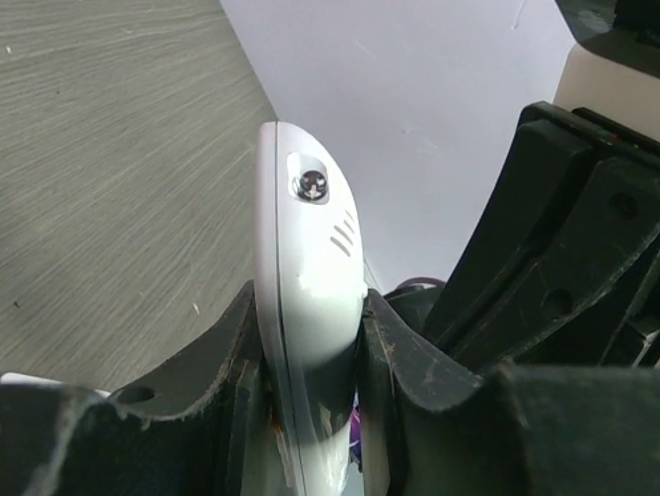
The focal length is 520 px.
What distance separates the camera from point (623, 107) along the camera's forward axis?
0.156 meters

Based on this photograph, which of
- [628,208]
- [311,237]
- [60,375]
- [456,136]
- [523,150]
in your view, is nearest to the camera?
[311,237]

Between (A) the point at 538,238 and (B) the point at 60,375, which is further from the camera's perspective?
(B) the point at 60,375

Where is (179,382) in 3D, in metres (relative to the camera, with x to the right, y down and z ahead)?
(-0.023, 0.020, 0.079)

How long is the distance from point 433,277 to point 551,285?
2.048ft

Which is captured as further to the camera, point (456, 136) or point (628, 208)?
point (456, 136)

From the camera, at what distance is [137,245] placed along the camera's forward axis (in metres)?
0.329

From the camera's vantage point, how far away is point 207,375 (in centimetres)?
8.3

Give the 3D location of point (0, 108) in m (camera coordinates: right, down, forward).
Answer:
(-0.171, -0.072, 0.264)

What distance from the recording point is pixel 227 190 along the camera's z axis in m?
0.465

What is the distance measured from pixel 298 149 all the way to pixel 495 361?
0.097m

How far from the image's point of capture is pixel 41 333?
0.246 meters

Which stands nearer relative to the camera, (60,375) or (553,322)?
(553,322)

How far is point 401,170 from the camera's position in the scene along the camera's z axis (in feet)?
2.311

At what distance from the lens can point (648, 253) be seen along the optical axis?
14.4 centimetres

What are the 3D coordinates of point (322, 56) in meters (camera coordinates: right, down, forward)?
(-0.010, -0.239, 0.645)

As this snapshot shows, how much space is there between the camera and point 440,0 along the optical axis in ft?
1.970

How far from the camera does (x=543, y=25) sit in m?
0.601

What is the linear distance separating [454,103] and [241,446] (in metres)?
0.637

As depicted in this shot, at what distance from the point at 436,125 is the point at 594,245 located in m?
0.552

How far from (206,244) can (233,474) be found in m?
0.342

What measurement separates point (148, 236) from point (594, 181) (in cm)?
27.7

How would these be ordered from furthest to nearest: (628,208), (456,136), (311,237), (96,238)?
(456,136)
(96,238)
(628,208)
(311,237)
